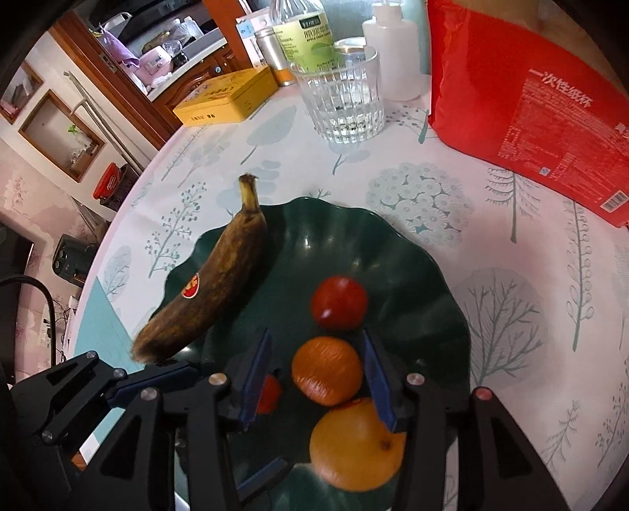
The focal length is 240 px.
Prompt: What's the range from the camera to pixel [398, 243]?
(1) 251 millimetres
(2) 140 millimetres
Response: 2

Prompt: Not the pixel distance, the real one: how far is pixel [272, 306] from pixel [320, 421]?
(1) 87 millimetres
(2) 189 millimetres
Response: 1

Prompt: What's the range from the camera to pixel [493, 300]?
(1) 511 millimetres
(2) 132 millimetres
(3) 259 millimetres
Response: 2

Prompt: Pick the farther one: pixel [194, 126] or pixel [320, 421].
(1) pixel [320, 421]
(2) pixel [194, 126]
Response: 2

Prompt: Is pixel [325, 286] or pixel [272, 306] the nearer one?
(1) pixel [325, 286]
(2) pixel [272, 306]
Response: 1

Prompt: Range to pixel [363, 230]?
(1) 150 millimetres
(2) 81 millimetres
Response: 1

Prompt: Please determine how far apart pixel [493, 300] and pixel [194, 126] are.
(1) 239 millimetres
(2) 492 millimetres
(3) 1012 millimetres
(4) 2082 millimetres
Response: 2

